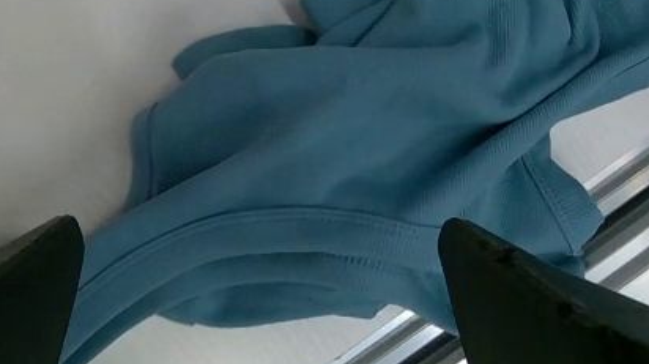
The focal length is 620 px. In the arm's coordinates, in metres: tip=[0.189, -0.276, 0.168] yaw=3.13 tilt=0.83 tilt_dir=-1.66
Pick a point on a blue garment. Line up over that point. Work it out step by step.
Blue garment: at (304, 167)
Spot straight below the gripper: (244, 193)
Offset right in the image ≈ 0.026 m
Offset up in the image ≈ 0.011 m
Image right, in the arm's axes = (cos(yaw), sin(yaw)) = (cos(3.13), sin(3.13)) = (-1.000, 0.012)
Image up, in the arm's axes = (-sin(yaw), cos(yaw)) = (-0.012, -1.000)
Move = offset right × image right + offset up × image up = 0.026 × (-1.000, 0.012) + 0.011 × (-0.012, -1.000) = (-0.026, -0.011) m
New position = tip + move = (0.189, -0.276) + (-0.026, -0.011) = (0.163, -0.287) m
Length of the move = √((-0.026)² + (-0.011)²) = 0.028 m
Lined up already (within 0.02 m)? 0.028 ≥ 0.02, so no
